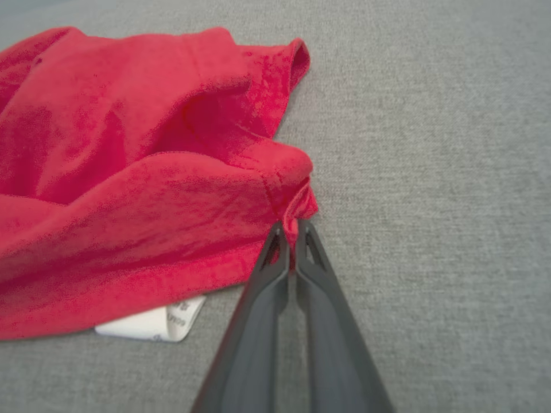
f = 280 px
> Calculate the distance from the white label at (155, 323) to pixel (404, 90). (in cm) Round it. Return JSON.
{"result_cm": 14}
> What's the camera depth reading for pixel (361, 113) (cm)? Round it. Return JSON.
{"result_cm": 13}
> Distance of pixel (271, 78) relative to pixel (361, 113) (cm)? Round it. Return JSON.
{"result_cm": 5}
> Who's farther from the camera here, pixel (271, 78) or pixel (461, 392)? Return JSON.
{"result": "pixel (271, 78)"}
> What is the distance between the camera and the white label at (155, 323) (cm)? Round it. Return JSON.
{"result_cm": 9}
